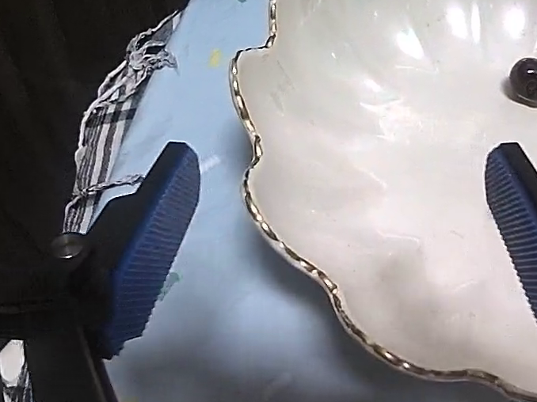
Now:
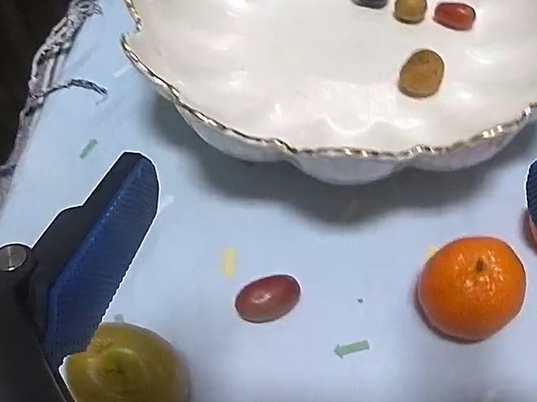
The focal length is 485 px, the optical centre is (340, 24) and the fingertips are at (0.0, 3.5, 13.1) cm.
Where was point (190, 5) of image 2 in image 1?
[311, 88]
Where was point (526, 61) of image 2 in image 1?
out of view
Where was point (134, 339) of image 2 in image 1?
out of view
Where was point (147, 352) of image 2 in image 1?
out of view
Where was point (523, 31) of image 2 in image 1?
out of view
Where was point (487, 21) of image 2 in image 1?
out of view
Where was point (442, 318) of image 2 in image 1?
out of view
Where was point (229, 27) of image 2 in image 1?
[359, 122]
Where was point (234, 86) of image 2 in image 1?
[371, 218]
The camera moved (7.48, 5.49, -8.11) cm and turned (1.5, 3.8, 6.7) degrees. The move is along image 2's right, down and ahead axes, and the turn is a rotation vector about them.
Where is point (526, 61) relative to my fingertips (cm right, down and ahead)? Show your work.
Same point in image 1: out of view, so can't triangulate
Depth by eye ≈ 28.7 cm
Right of the camera ≈ 11.6 cm
Down from the camera ≈ 2.3 cm
From the fingertips = (right, down, depth) − fingertips = (11.6, 2.3, 28.7) − (0.0, 3.5, 13.1) = (11.6, -1.2, 15.6) cm
Between the fingers? no
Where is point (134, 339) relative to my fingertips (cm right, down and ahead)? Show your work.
Same point in image 1: out of view, so can't triangulate
Depth by eye ≈ 13.8 cm
Right of the camera ≈ -7.6 cm
Down from the camera ≈ 11.5 cm
From the fingertips = (right, down, depth) − fingertips = (-7.6, 11.5, 13.8) − (0.0, 3.5, 13.1) = (-7.6, 8.0, 0.7) cm
Between the fingers? no
